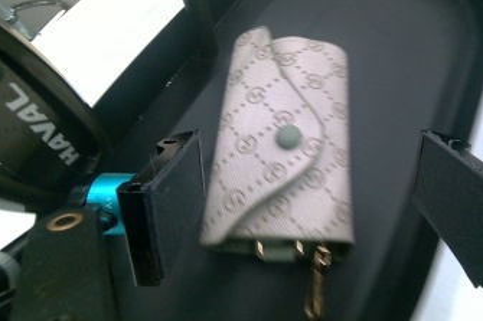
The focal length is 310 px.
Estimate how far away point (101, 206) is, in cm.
7.8
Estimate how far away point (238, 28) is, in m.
0.200
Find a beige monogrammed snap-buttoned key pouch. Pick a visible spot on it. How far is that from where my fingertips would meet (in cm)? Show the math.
Where the fingertips would meet: at (307, 169), depth ≈ 11.4 cm
Beige monogrammed snap-buttoned key pouch: at (277, 210), depth ≈ 11.9 cm
Ahead = object depth - fingertip depth = 11.9 - 11.4 = 0.5 cm
Right of the fingertips ≈ -1.1 cm
Down from the fingertips ≈ 1.6 cm
Straight-line distance = √(ahead² + right² + down²) = √(0.5² + (-1.1)² + 1.6²) = 2.0 cm
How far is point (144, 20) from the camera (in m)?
0.216
